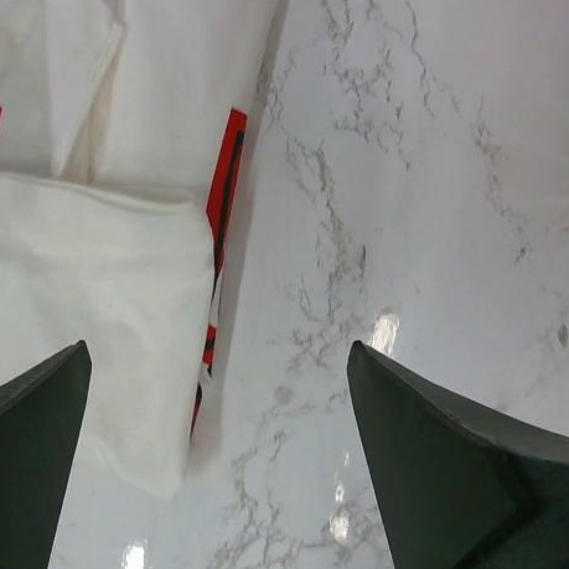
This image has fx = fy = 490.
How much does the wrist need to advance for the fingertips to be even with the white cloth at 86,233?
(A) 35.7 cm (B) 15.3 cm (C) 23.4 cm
B

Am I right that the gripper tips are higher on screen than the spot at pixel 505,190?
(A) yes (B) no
B

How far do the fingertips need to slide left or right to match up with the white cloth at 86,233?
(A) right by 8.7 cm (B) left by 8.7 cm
B

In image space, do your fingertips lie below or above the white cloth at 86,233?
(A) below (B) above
A

